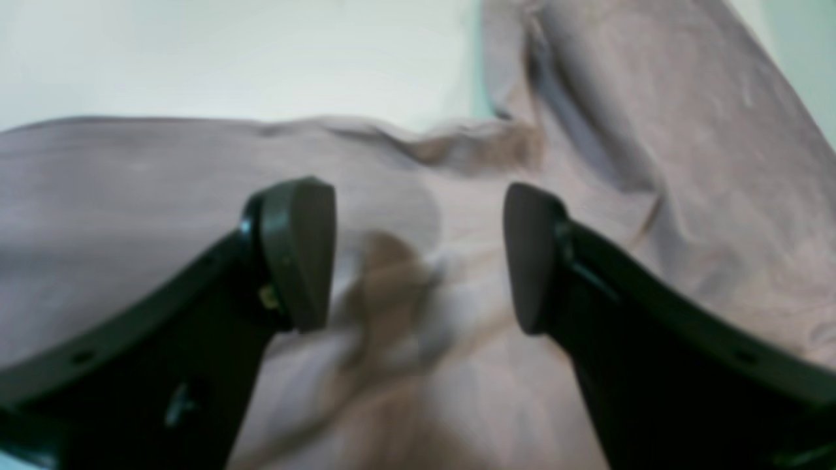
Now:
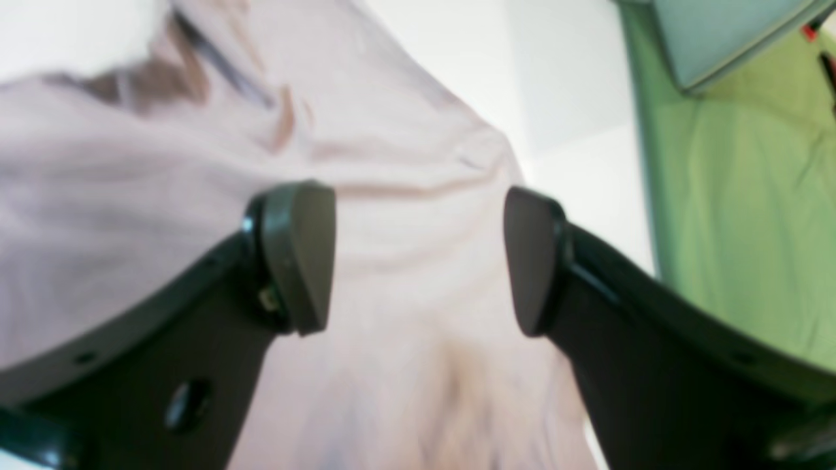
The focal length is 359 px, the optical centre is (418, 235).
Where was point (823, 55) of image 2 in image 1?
out of view
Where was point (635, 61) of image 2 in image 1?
out of view
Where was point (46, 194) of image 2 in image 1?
hidden
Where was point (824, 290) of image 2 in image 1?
out of view
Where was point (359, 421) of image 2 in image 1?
out of view
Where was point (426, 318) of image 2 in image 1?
out of view
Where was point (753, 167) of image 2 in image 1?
out of view
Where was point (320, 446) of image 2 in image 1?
out of view
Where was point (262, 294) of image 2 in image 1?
on the gripper
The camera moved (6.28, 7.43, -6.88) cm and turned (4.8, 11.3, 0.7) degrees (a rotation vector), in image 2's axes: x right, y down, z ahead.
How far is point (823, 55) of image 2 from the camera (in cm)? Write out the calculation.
In image 1: out of view, so can't triangulate
Estimated depth ~ 41.6 cm
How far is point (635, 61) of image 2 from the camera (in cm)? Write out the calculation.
In image 1: out of view, so can't triangulate
Estimated depth ~ 31.8 cm
